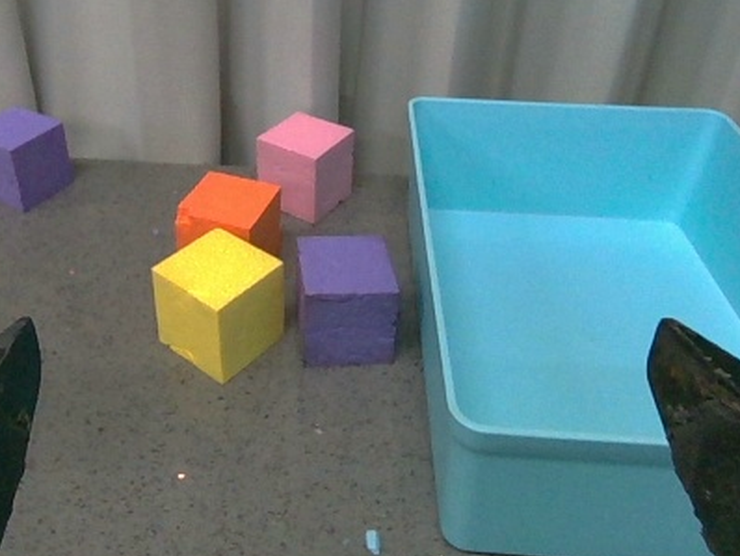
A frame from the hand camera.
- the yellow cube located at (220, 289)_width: 91 mm
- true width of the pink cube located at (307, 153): 82 mm
